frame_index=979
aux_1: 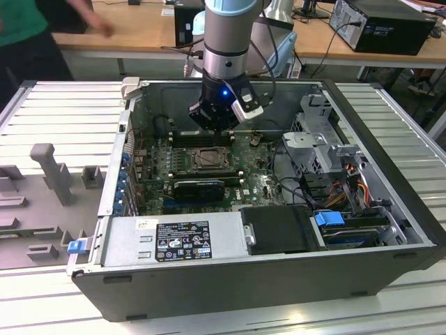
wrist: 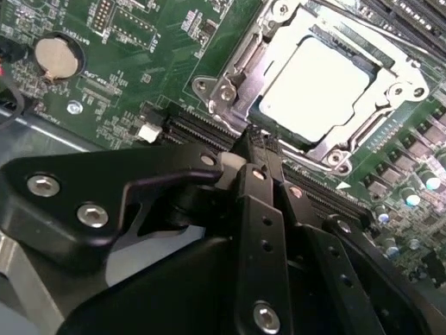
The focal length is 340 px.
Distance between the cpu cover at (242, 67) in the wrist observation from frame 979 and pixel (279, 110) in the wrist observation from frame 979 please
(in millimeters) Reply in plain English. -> The real-world distance between the cpu cover at (242, 67) in the wrist observation from frame 979 and pixel (279, 110) in the wrist observation from frame 979 is approximately 28 millimeters.
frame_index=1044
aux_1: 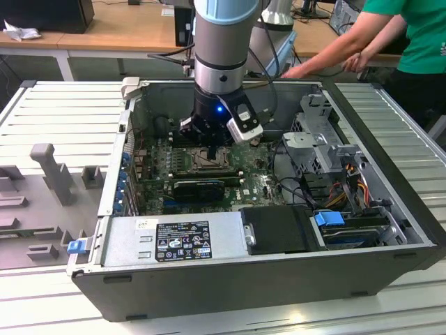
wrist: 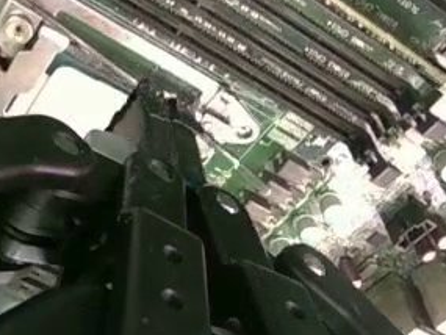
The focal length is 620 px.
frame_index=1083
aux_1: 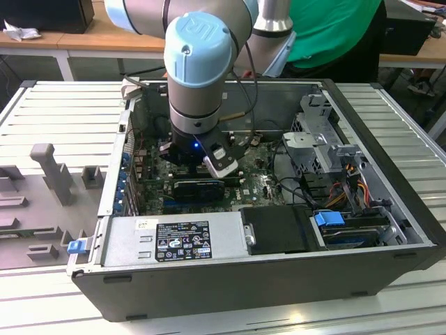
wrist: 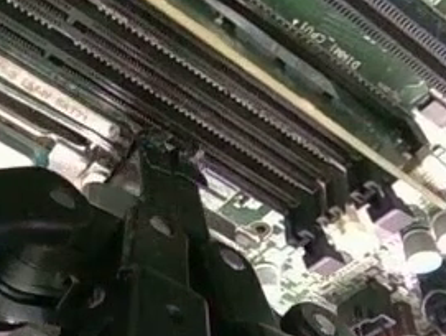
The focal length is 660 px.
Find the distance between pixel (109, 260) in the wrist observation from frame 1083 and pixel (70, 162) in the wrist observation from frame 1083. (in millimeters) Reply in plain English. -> A straight line from pixel (109, 260) in the wrist observation from frame 1083 to pixel (70, 162) in the wrist observation from frame 1083 would be 50 millimeters long.
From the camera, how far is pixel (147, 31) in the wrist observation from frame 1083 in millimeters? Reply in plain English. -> The camera is separated from pixel (147, 31) in the wrist observation from frame 1083 by 137 millimeters.
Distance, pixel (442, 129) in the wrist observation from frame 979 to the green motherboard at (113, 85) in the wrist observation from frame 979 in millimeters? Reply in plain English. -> distance from pixel (442, 129) in the wrist observation from frame 979 to the green motherboard at (113, 85) in the wrist observation from frame 979 is roughly 174 millimeters
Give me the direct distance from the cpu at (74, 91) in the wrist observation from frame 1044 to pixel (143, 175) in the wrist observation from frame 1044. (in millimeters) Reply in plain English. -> A string stretched from the cpu at (74, 91) in the wrist observation from frame 1044 to pixel (143, 175) in the wrist observation from frame 1044 would measure 83 millimeters.
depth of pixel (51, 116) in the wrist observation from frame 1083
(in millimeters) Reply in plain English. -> Seen from the camera, pixel (51, 116) in the wrist observation from frame 1083 lies at a depth of 151 millimeters.
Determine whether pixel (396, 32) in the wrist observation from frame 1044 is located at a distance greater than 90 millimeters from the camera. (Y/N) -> Y
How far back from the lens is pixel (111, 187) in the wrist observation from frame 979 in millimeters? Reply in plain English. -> The distance from the camera to pixel (111, 187) in the wrist observation from frame 979 is 80 millimeters.
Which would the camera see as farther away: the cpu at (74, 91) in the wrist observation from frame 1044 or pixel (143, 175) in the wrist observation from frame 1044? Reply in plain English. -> In terms of distance to the camera, between the cpu at (74, 91) in the wrist observation from frame 1044 and pixel (143, 175) in the wrist observation from frame 1044 the larger belongs to the cpu at (74, 91) in the wrist observation from frame 1044.
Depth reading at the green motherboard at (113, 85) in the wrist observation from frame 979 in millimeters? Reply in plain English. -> Measured from the camera, the green motherboard at (113, 85) in the wrist observation from frame 979 is 176 millimeters away.
